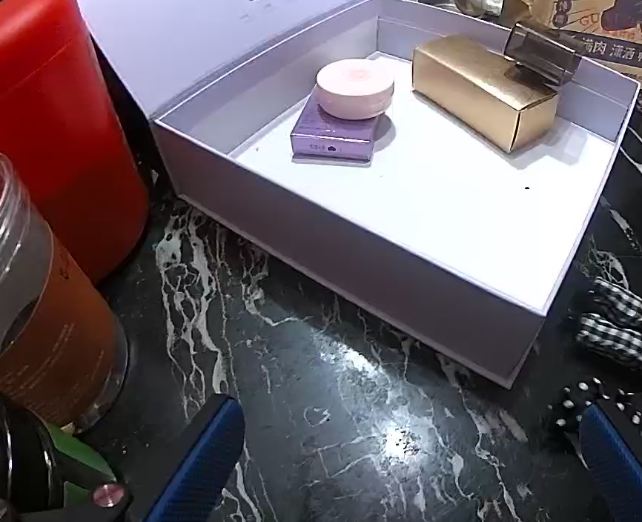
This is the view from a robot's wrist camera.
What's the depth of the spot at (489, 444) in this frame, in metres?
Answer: 0.171m.
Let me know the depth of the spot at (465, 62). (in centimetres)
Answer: 27.9cm.
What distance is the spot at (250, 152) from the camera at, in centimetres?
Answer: 29.2cm.
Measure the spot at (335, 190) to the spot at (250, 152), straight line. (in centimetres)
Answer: 6.9cm.
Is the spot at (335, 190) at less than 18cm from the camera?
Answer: No.
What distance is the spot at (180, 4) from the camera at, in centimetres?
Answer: 24.2cm.
